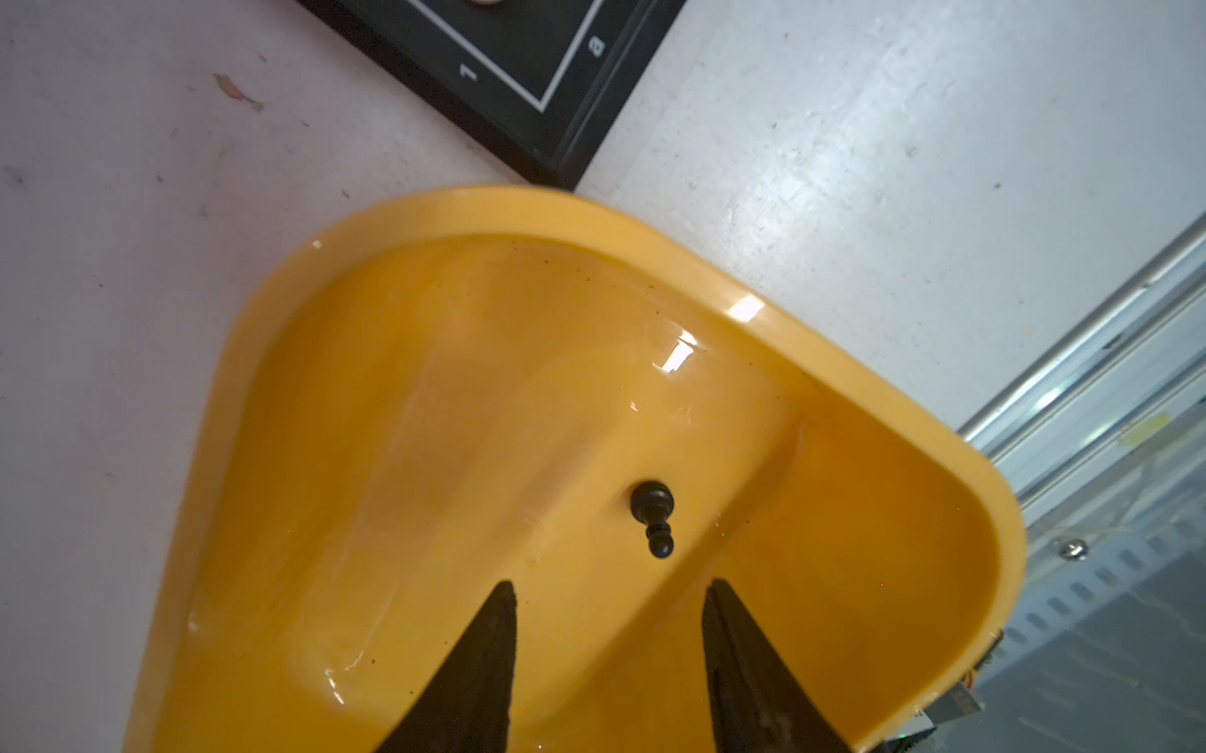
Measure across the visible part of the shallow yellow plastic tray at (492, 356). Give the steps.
True span ≈ 14.0 cm
Edge pixels: (191, 469), (994, 469)
Span in the image = 994 − 191 = 803 px
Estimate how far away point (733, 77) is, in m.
0.107
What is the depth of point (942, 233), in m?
0.126
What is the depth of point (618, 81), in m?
0.093
